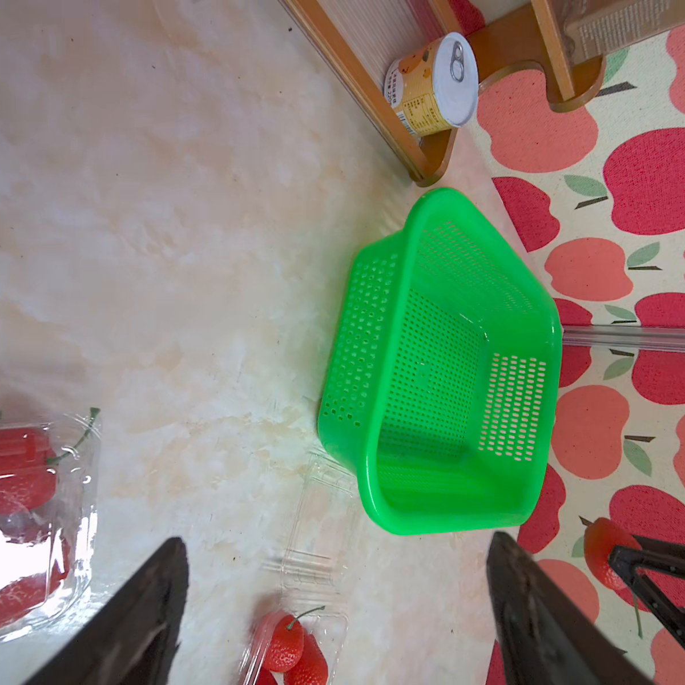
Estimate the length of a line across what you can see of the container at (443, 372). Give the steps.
True size: about 26.5 cm
Opposite edges: (416, 534), (472, 205)
Size in the image = sqrt((472 - 416)^2 + (534 - 205)^2) = 334 px
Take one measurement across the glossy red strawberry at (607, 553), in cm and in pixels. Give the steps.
True size: about 4.0 cm
Opposite edges: (598, 580), (617, 526)
Size in the image = sqrt((617 - 598)^2 + (580 - 526)^2) = 57 px
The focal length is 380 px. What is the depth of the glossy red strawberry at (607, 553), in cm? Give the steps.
Distance from the camera = focal length * true size / size in the image = 380 * 4.0 / 57 = 26.7 cm
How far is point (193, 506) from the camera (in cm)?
27.9
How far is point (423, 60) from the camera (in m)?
0.357
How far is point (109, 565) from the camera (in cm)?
24.4
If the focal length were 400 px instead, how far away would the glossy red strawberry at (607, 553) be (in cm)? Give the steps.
Distance from the camera = focal length * true size / size in the image = 400 * 4.0 / 57 = 28.1 cm
